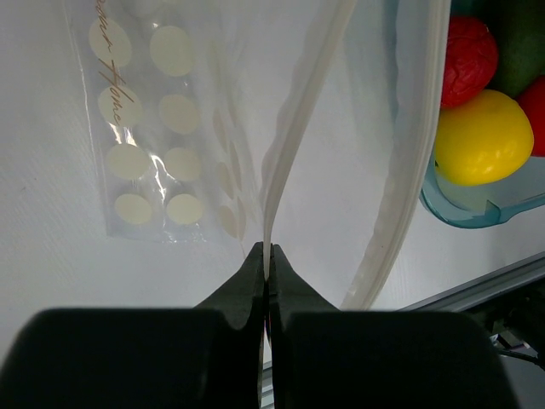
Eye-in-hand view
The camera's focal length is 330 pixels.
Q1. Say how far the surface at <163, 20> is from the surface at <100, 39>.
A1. 5 cm

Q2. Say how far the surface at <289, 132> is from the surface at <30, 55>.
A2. 19 cm

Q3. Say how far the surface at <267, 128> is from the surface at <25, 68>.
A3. 18 cm

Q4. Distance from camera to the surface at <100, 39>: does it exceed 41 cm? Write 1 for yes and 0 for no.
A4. 0

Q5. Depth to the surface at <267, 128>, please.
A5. 28 cm

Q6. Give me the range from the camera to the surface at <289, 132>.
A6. 29 cm

